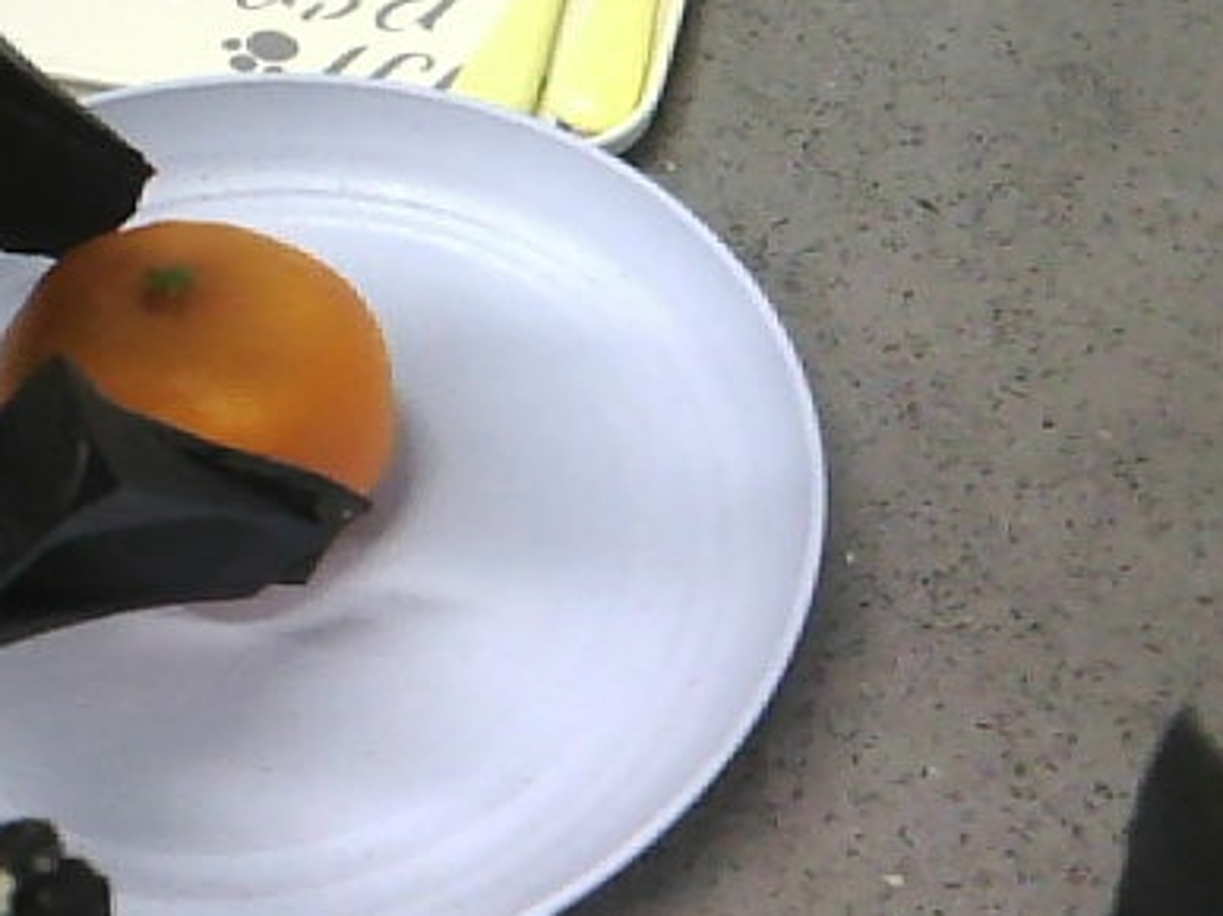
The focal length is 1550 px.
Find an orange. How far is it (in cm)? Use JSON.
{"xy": [206, 326], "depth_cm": 27.4}
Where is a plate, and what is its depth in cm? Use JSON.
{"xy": [333, 784], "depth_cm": 28.8}
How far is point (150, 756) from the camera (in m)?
0.292
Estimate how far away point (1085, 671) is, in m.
0.311
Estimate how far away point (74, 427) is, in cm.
21.1
